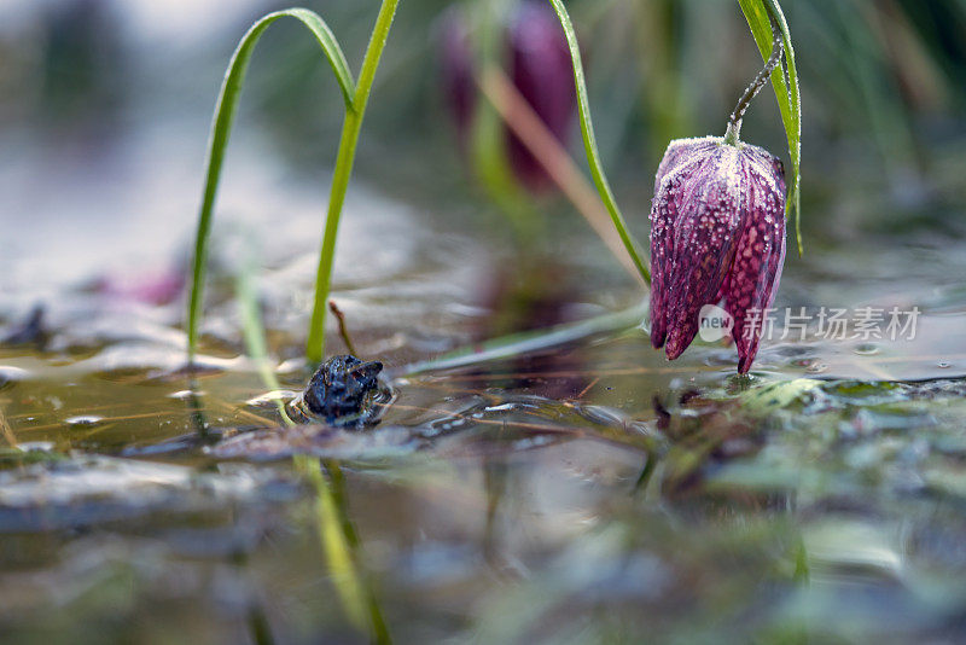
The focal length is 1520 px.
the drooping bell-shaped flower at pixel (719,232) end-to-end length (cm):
5.8
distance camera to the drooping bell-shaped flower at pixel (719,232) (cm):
24.6
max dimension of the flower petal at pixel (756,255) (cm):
3.6
